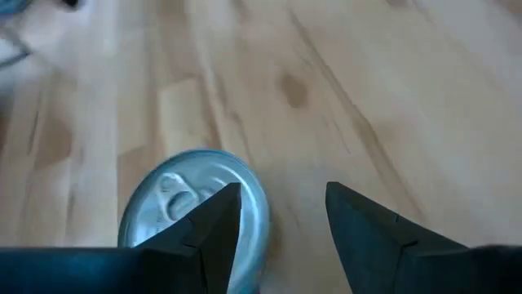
Measured sideways from the fingers, the position of the silver-lidded can is 4.6 cm left.
Looking through the camera, the silver-lidded can is about 14.8 cm away.
